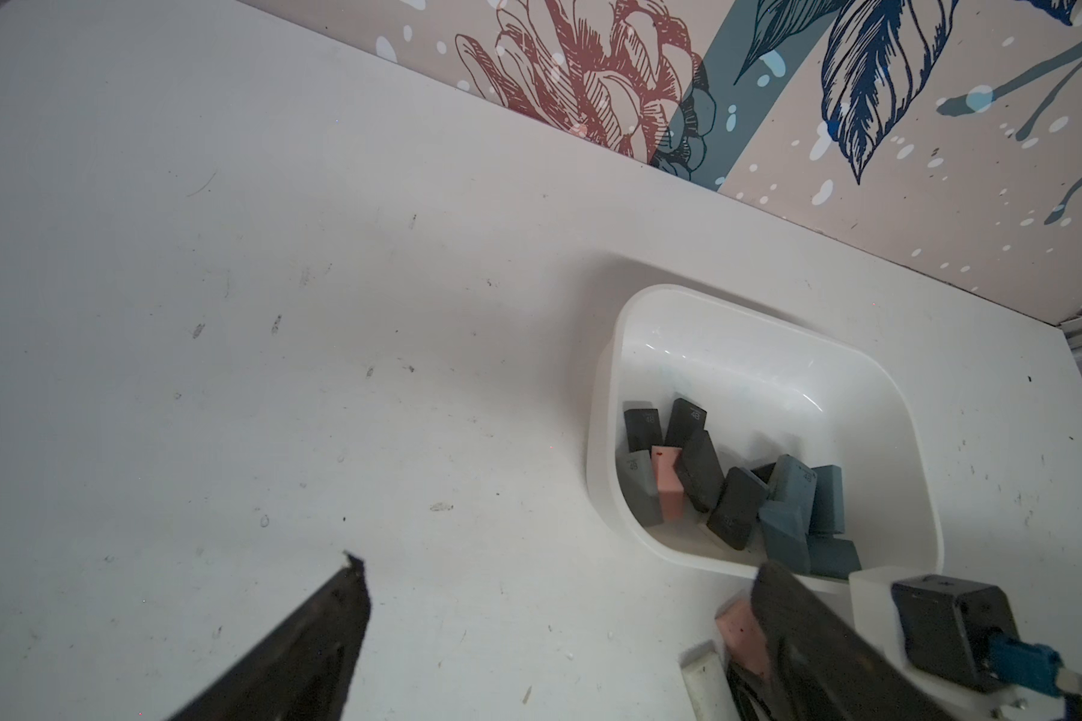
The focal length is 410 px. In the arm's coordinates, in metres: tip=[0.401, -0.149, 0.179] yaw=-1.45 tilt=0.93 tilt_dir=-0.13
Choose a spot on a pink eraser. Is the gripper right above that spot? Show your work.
Pink eraser: pixel (740, 631)
Spot straight below the gripper: (466, 561)
Offset right in the picture: about 0.178 m
Offset up in the picture: about -0.040 m
Picture right, in the arm's axes = (cos(yaw), sin(yaw)) = (cos(-1.45), sin(-1.45)) = (0.121, -0.993)
Picture up, in the arm's axes = (-sin(yaw), cos(yaw)) = (0.993, 0.121)
Move = offset right * picture right + offset up * picture up = 0.178 * (0.121, -0.993) + (-0.040) * (0.993, 0.121) = (-0.018, -0.182) m
Goal = tip + move = (0.401, -0.149) + (-0.018, -0.182) = (0.383, -0.331) m
Length of the move = sqrt((-0.018)^2 + (-0.182)^2) = 0.183 m
Lined up (within 0.02 m)? 0.183 >= 0.02, so no
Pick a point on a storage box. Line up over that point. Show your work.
Storage box: pixel (668, 300)
Spot straight below the gripper: (466, 561)
Offset right in the picture: about 0.117 m
Offset up in the picture: about 0.154 m
Picture right, in the arm's axes = (cos(yaw), sin(yaw)) = (cos(-1.45), sin(-1.45)) = (0.121, -0.993)
Picture up, in the arm's axes = (-sin(yaw), cos(yaw)) = (0.993, 0.121)
Move = offset right * picture right + offset up * picture up = 0.117 * (0.121, -0.993) + 0.154 * (0.993, 0.121) = (0.167, -0.098) m
Goal = tip + move = (0.401, -0.149) + (0.167, -0.098) = (0.568, -0.247) m
Length of the move = sqrt(0.167^2 + (-0.098)^2) = 0.194 m
Already lined up (within 0.02 m)? 0.194 >= 0.02, so no
